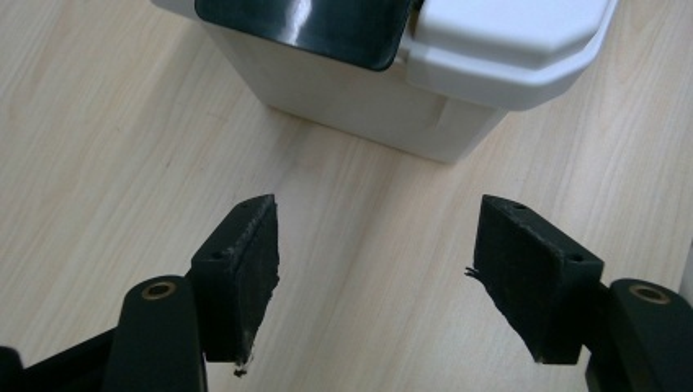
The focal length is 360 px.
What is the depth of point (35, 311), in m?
0.252
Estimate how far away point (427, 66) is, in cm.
11.7
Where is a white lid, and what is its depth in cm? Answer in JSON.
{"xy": [500, 53], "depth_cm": 10.6}
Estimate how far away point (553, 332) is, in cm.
7.3
